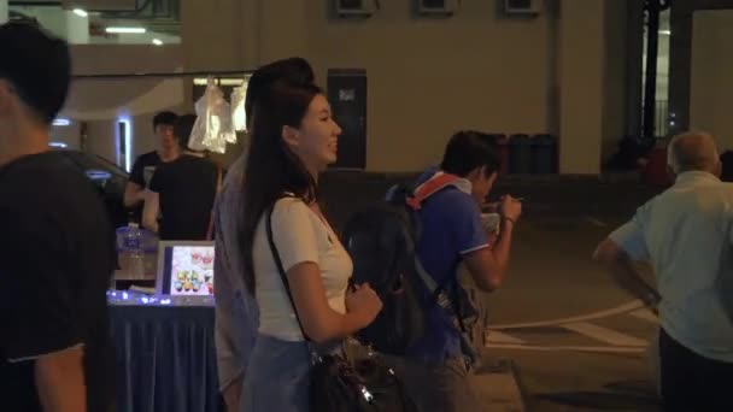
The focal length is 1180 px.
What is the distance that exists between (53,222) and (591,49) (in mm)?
28919

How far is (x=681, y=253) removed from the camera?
14.5 feet

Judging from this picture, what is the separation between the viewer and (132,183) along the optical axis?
27.9ft

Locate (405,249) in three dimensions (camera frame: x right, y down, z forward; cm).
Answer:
(13, 15, 394)

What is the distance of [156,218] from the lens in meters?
7.58

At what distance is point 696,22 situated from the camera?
3362cm

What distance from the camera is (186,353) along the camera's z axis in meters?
5.58

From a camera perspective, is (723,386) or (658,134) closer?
(723,386)

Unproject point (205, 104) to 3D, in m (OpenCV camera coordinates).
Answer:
(-1.09, -0.69, 8.01)

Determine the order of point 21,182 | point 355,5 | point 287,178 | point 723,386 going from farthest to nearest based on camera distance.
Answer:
point 355,5, point 723,386, point 287,178, point 21,182

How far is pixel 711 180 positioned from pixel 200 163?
3.77 m

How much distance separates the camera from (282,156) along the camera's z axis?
3.21m

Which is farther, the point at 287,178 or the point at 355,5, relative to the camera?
the point at 355,5

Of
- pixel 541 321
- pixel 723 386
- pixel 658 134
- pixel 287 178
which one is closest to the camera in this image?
pixel 287 178

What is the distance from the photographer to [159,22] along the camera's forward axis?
3158cm

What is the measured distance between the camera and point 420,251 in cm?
430

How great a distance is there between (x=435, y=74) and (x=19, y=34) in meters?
29.1

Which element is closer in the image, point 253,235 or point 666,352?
point 253,235

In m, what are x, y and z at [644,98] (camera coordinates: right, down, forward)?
(8.00, -3.11, 34.12)

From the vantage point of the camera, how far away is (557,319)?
11.4 m

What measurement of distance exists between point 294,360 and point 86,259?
833mm

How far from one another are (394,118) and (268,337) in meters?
28.5

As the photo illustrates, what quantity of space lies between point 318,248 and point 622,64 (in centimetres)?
3150
